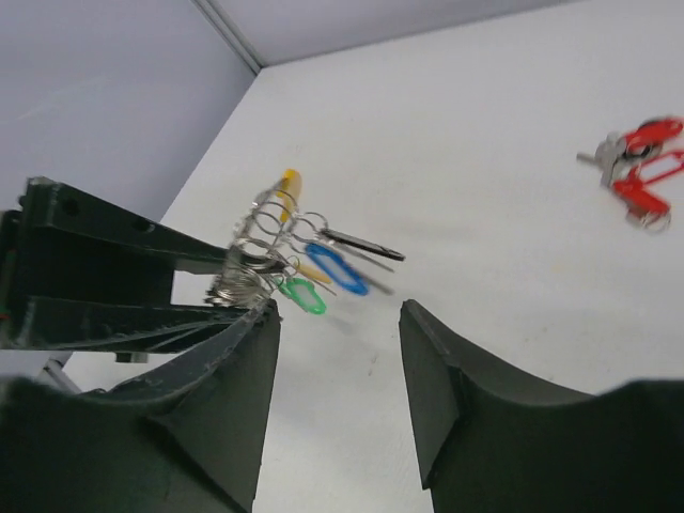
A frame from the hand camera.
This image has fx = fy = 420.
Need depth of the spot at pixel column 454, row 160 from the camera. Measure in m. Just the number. 0.476
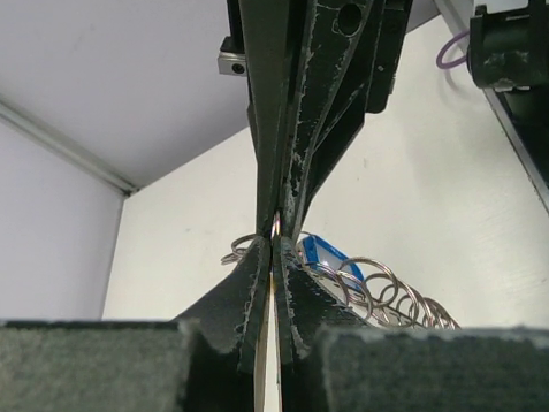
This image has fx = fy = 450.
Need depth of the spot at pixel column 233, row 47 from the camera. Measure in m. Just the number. 0.197
